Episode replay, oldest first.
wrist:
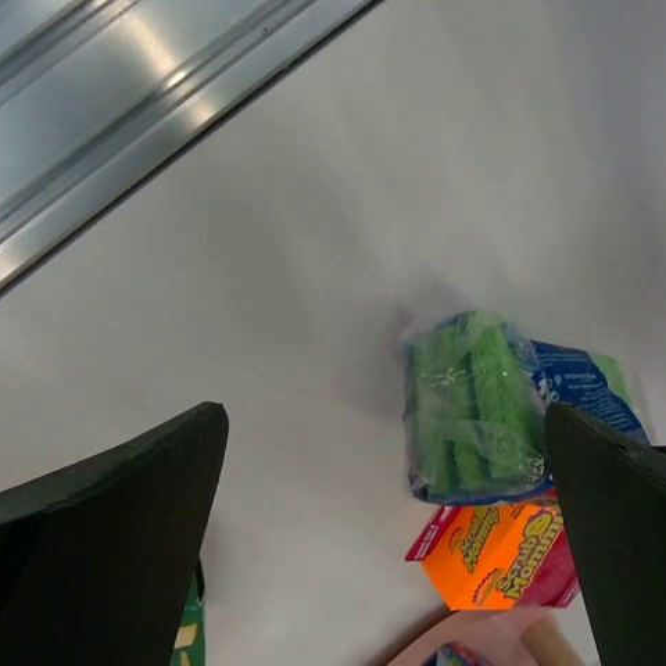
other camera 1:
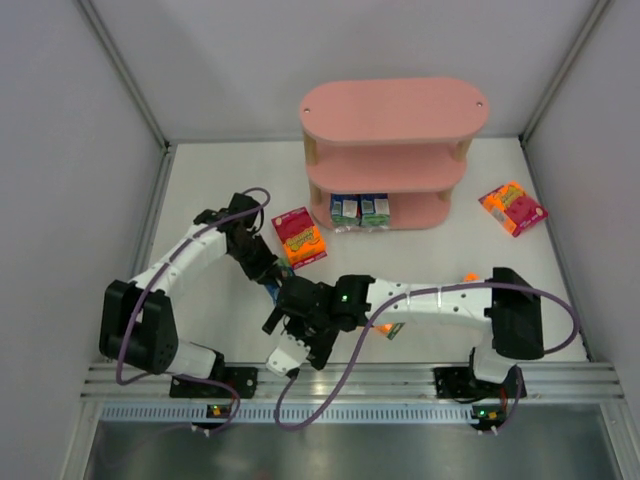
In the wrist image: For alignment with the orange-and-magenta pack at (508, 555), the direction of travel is right.
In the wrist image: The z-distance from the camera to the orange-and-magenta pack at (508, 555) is 35 centimetres.
